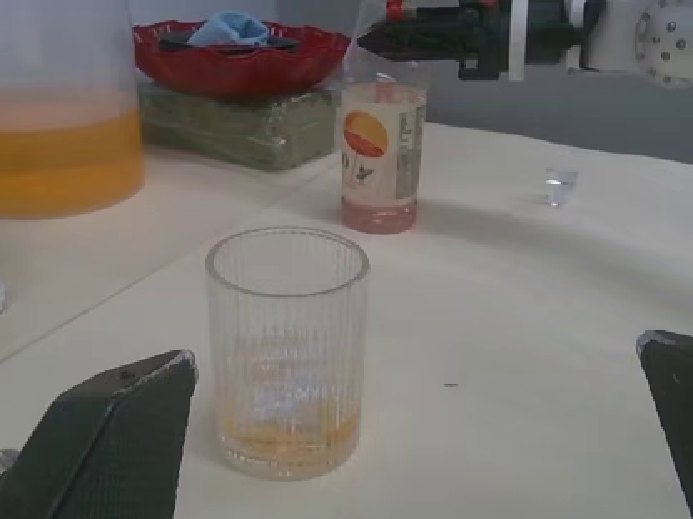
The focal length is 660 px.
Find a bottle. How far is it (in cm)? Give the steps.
Location: (383, 99)
Edges: (342, 94), (424, 100)
Span in the image = sqrt((424 - 342)^2 + (100 - 94)^2) = 82 px
True span ≈ 6.3 cm
Depth = focal length * true span / span in the image = 660 * 6.3 / 82 = 50.7 cm
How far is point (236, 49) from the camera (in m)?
0.619
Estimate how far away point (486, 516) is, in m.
0.277
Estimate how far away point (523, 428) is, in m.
0.328
